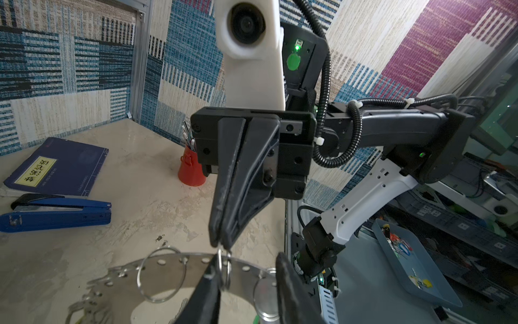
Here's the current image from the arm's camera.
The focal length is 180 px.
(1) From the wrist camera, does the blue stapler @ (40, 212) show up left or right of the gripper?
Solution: left
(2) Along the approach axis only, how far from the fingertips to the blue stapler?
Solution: 193 millimeters
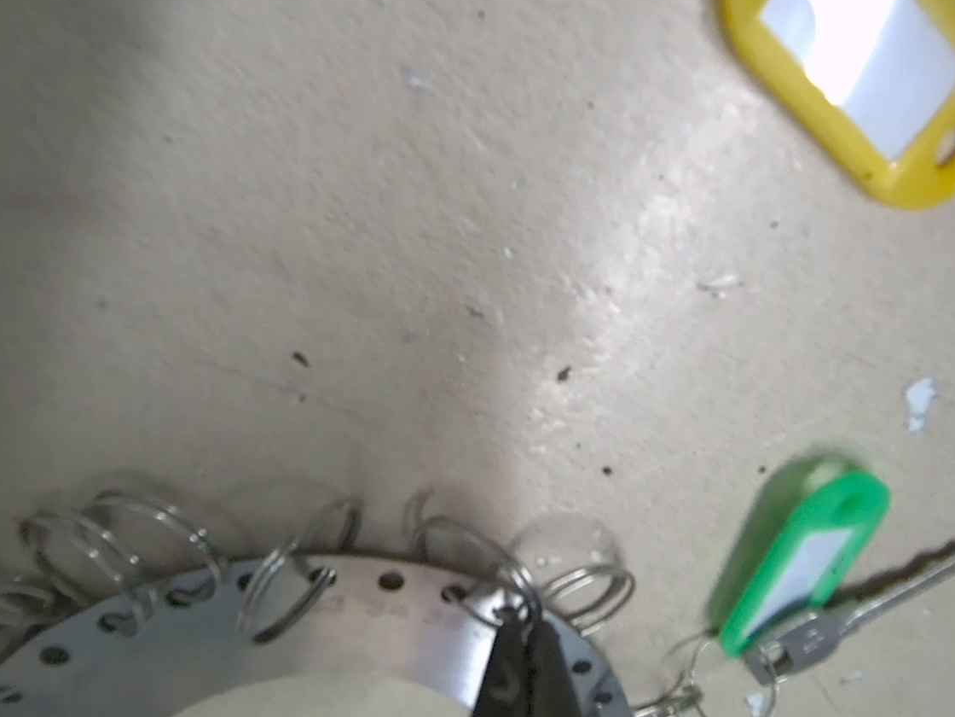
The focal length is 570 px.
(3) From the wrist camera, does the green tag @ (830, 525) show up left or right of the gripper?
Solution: right
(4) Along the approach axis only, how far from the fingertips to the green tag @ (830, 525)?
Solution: 15 millimeters
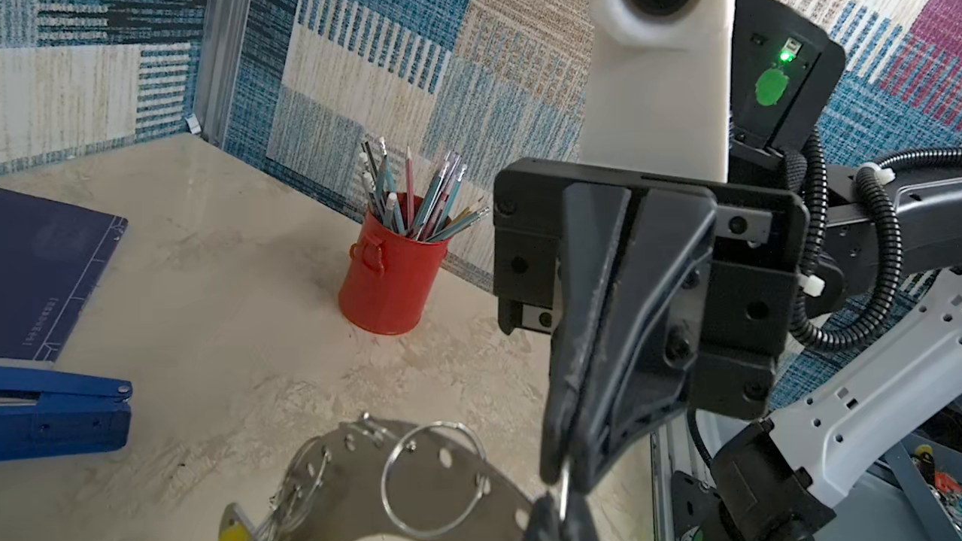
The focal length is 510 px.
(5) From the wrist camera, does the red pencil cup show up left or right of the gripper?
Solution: left
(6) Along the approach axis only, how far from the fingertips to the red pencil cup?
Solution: 379 millimeters
